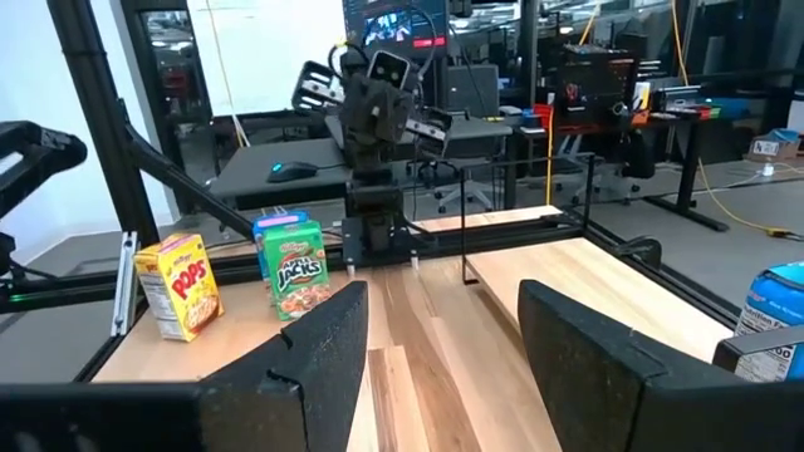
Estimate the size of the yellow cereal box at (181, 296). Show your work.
Physical span ≈ 13.3 cm
Edge pixels: (164, 240), (195, 337)
Span in pixels = sqrt((195 - 164)^2 + (337 - 240)^2) = 102 px
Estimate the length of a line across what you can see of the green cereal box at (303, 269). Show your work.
Physical span ≈ 6.8 cm
Edge pixels: (272, 275), (325, 265)
Span in pixels = sqrt((325 - 272)^2 + (275 - 265)^2) = 54 px
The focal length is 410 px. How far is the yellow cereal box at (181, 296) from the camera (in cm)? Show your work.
Depth = focal length * physical span / span in pixels = 410 * 13.3 / 102 = 53.5 cm
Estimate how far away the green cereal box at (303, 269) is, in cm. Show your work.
Depth = focal length * physical span / span in pixels = 410 * 6.8 / 54 = 51.6 cm
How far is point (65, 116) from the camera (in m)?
3.012
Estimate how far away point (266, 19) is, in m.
2.951
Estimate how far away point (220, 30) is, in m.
2.920
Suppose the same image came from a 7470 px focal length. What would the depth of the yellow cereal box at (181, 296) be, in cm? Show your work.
Depth = focal length * physical span / span in pixels = 7470 * 13.3 / 102 = 974.0 cm
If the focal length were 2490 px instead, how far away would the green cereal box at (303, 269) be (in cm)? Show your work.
Depth = focal length * physical span / span in pixels = 2490 * 6.8 / 54 = 313.6 cm
